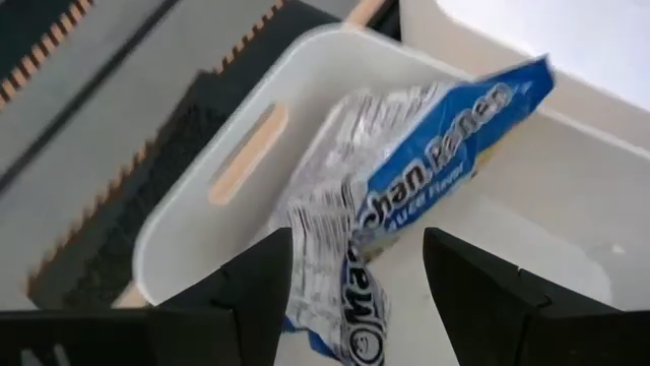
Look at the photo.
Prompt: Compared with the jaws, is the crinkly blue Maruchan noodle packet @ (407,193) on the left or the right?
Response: right

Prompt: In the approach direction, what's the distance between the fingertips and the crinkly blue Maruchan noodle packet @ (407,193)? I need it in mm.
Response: approx. 18 millimeters

